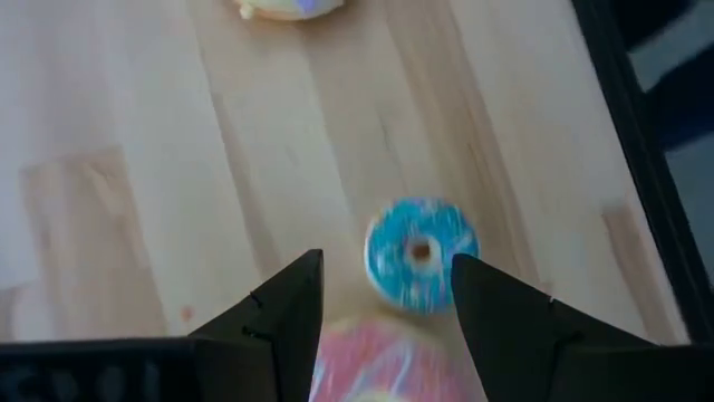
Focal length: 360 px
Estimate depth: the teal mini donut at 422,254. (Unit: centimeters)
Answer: It's about 15.8 centimeters away.
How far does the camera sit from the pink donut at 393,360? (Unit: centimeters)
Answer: Close to 15.4 centimeters.
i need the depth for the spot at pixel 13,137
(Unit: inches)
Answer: 6.1 inches or so.
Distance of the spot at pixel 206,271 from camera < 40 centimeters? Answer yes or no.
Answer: yes
